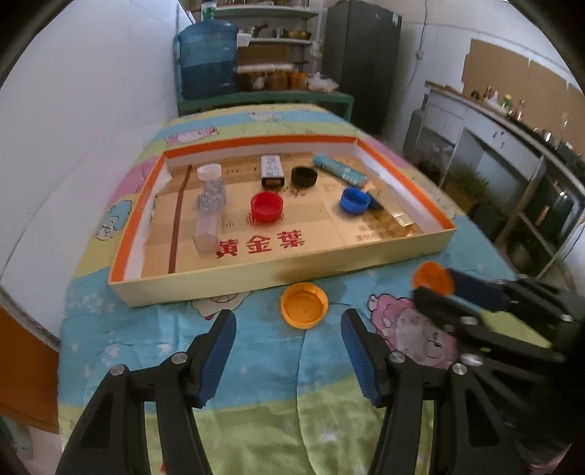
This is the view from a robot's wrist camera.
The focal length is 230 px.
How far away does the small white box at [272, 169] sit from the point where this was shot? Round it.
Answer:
24 cm.
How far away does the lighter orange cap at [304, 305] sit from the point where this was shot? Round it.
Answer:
15 cm.
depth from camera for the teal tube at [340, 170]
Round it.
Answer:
26 cm.
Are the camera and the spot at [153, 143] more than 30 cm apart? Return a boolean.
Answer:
True
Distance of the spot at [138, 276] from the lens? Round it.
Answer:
15 cm.
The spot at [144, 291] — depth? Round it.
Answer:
13 cm.
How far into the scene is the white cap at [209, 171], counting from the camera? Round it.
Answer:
24 cm.
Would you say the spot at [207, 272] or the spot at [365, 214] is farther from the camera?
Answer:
The spot at [365, 214].
